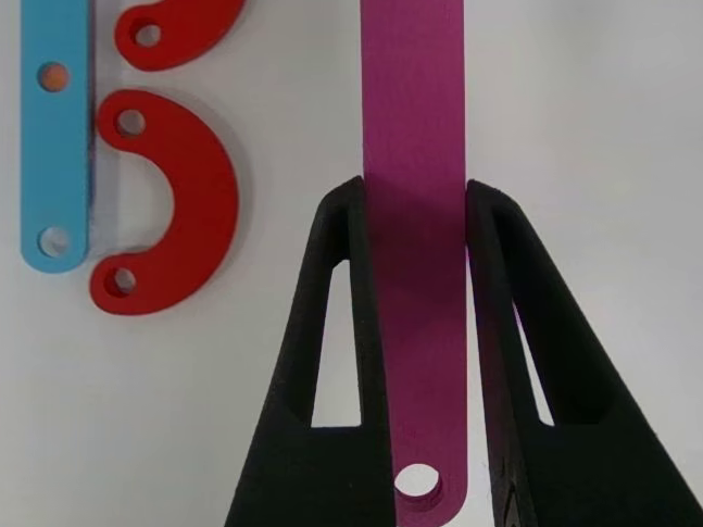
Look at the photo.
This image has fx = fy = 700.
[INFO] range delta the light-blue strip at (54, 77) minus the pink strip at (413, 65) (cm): 8.9
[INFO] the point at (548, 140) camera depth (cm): 23.6
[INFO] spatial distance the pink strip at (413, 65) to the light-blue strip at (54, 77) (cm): 13.8
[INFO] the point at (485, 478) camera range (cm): 23.7
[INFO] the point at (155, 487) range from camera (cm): 23.5
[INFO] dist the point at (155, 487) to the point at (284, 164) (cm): 11.4
